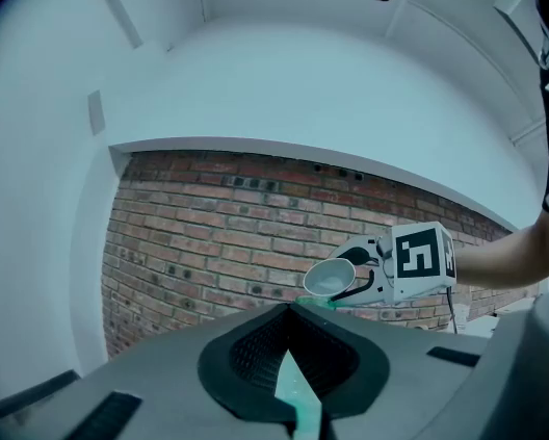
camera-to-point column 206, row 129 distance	54.6 centimeters.
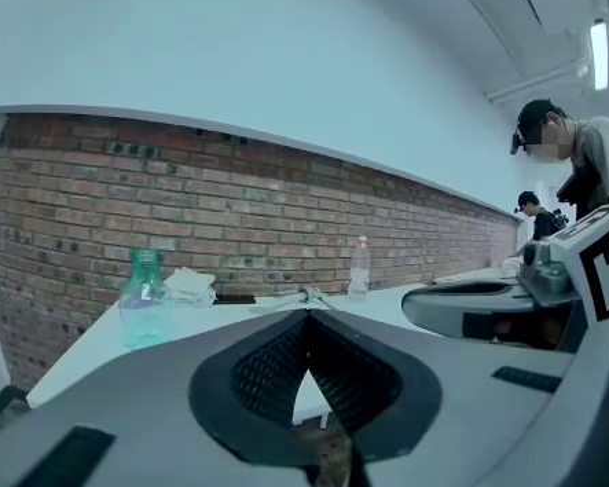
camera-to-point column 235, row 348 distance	7.3 centimeters.
